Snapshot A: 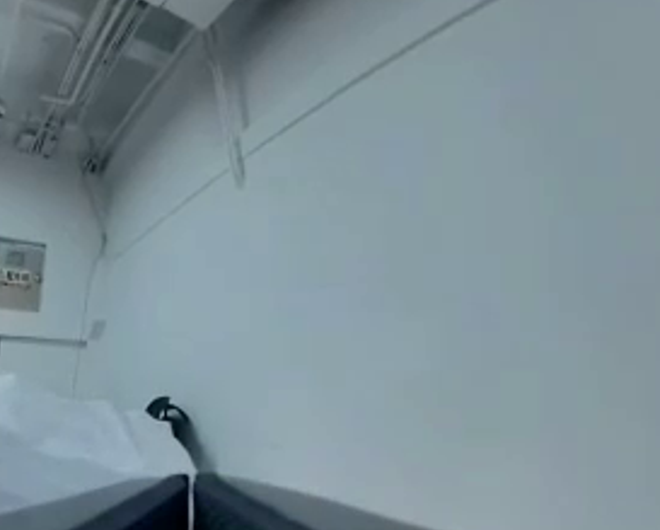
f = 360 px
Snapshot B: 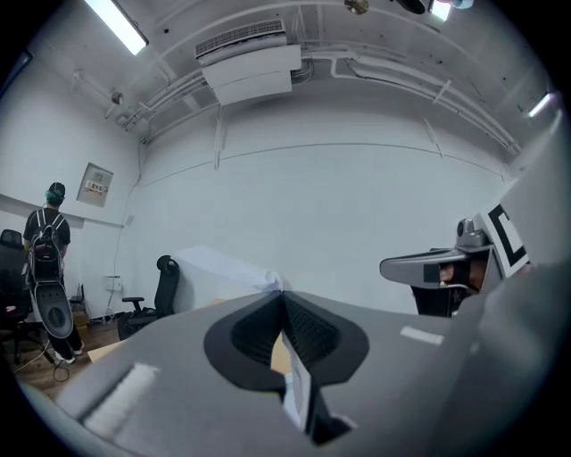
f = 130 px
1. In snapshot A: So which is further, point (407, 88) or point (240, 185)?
point (240, 185)
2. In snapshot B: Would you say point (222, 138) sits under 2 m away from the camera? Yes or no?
yes
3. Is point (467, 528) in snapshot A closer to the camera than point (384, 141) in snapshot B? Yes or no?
yes
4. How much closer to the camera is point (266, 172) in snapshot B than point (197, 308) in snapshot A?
0.40 m
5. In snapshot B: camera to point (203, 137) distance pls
1.48 m
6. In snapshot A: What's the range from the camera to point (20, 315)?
2.04 m
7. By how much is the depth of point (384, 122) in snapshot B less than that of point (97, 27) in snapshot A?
0.52 m
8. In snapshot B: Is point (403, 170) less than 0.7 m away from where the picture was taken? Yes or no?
no
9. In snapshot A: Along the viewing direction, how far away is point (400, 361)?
1.03 m
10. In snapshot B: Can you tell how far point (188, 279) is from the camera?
1.16 m
